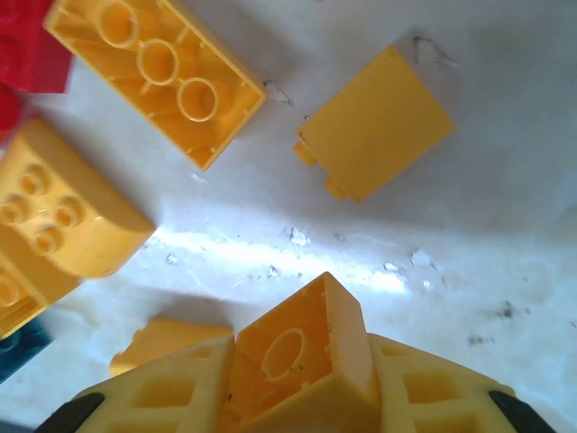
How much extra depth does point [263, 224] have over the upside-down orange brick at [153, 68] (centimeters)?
3.3cm
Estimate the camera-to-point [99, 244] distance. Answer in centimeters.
13.5cm
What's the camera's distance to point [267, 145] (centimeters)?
13.1cm
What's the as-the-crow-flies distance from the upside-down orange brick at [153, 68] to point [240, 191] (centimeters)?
5.2cm
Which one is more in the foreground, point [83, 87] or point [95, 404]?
point [95, 404]
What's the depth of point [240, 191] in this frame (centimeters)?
13.8cm
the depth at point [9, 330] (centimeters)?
14.6cm
